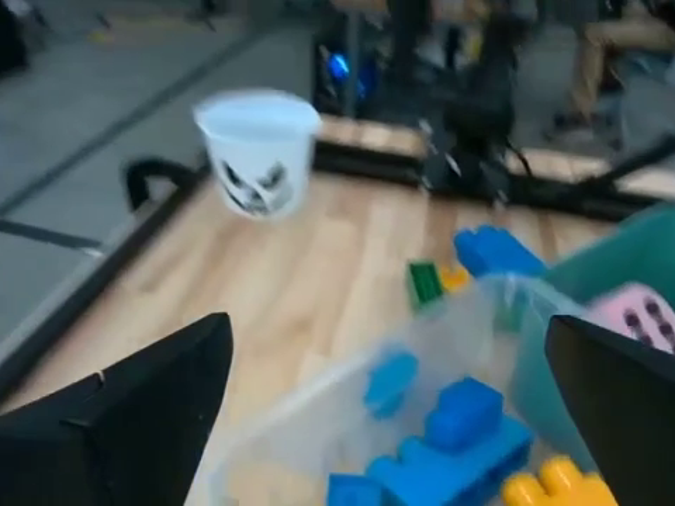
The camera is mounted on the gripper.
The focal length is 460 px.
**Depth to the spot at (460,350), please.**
34.2 cm

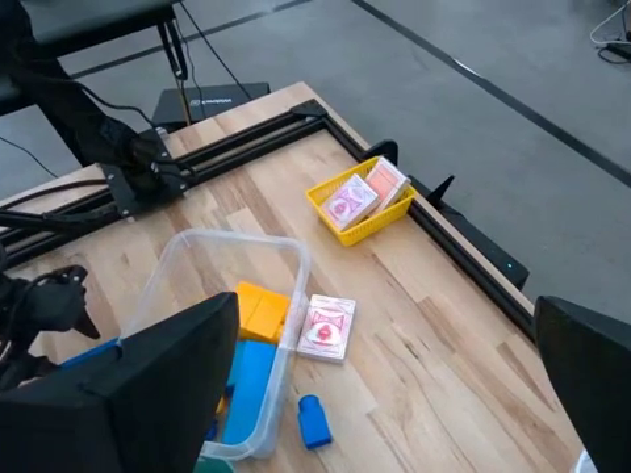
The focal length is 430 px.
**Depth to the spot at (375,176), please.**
72.4 cm

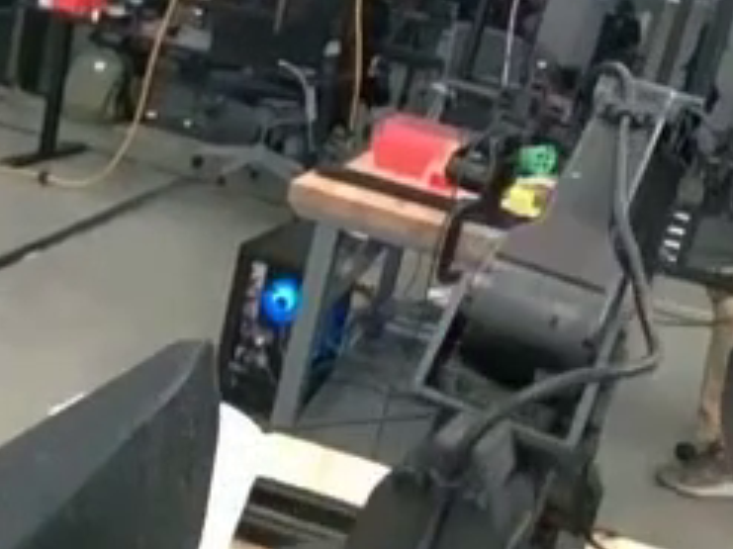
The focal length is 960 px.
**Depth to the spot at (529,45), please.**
331.4 cm

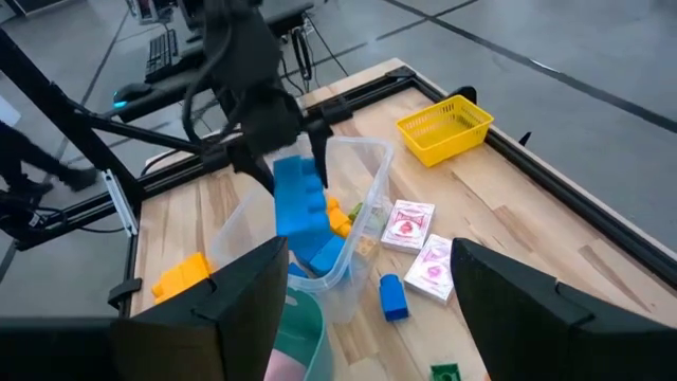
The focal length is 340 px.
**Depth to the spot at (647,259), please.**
44.0 cm

